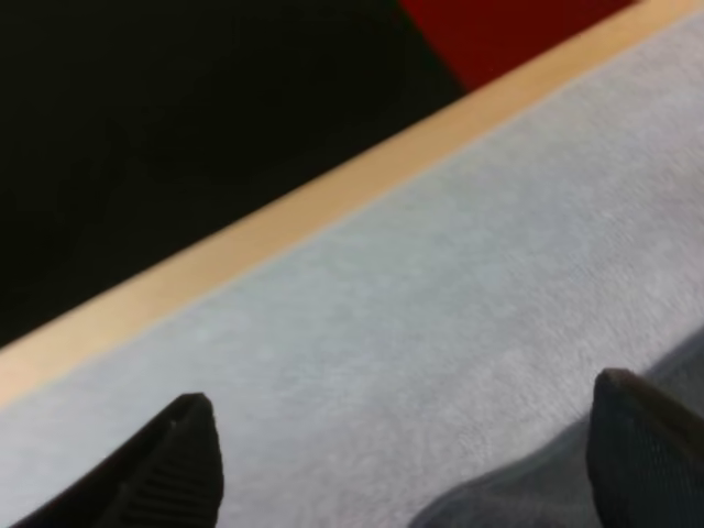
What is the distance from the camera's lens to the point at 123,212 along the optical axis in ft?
1.562

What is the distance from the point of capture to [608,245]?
14.23 inches

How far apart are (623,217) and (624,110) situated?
8.1 cm

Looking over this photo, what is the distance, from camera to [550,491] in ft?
0.987

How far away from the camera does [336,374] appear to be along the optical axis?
36.0cm

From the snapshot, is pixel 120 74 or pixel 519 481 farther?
pixel 120 74

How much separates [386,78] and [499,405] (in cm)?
27.2

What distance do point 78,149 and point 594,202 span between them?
0.360 meters

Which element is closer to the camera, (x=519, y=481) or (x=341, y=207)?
(x=519, y=481)

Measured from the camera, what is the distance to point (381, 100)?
0.481 metres

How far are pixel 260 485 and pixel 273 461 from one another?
0.013 m

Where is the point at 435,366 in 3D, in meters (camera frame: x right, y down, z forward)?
(0.035, 0.047, 0.348)

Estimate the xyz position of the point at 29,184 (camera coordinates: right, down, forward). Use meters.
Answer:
(-0.244, -0.066, 0.487)

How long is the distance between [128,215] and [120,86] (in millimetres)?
98

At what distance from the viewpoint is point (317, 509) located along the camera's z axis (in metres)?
0.324

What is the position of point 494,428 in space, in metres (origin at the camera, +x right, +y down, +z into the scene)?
(0.061, 0.073, 0.323)

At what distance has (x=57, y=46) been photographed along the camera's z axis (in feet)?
1.573

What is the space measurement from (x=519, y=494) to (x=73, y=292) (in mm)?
310

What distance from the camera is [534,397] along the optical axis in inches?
12.86

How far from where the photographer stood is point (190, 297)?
415mm

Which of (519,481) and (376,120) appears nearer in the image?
(519,481)
